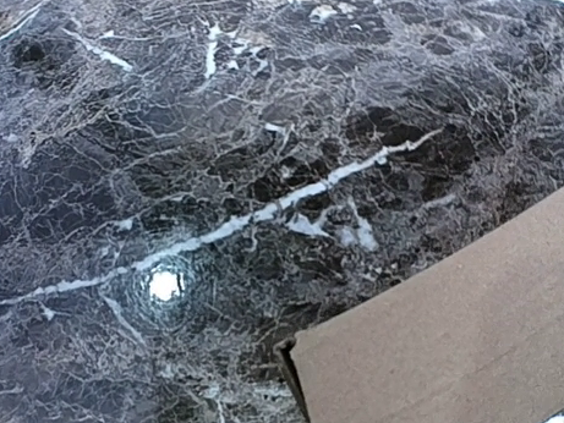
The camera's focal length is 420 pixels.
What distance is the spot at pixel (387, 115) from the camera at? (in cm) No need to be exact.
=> about 21 cm
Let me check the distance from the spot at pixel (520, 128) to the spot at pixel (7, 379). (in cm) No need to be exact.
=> about 33 cm
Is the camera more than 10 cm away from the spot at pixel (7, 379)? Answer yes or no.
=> yes
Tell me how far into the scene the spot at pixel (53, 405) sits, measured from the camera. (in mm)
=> about 195 mm
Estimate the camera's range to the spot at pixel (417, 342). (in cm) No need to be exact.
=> about 7 cm
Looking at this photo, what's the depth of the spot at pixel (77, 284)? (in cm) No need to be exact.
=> about 21 cm
